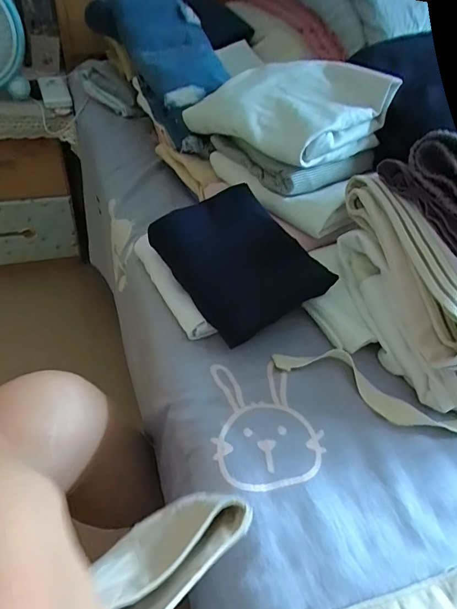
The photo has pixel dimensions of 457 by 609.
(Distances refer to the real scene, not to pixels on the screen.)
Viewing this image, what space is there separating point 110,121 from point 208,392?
0.641m

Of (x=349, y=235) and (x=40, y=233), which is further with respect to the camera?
(x=40, y=233)

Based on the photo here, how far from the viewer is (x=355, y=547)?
285 mm

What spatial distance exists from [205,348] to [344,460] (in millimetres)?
156

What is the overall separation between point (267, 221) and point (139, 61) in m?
0.398

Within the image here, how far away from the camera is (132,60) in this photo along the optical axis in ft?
2.249

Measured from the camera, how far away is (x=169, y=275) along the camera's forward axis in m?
0.451

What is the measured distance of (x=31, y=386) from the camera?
346mm

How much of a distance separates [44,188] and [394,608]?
0.963m

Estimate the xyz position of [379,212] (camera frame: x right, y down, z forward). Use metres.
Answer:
(0.144, -0.088, 0.408)

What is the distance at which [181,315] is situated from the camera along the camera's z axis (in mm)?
422

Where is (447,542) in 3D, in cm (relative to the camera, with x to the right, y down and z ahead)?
(15.0, 16.3, 29.2)

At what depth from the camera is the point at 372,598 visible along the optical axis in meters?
0.261

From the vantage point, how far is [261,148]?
0.479m

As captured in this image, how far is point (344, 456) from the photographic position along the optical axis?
33.3 centimetres

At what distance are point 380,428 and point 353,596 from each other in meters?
0.130

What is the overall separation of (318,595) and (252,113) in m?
0.465

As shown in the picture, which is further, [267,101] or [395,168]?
[267,101]

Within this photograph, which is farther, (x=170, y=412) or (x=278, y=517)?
(x=170, y=412)

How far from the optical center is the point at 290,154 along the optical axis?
0.462 meters

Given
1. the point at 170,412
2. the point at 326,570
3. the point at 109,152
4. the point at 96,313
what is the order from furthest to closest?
the point at 96,313 → the point at 109,152 → the point at 170,412 → the point at 326,570

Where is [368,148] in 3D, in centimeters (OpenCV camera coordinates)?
(17.1, -19.0, 52.0)

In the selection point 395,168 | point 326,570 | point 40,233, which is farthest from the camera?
point 40,233
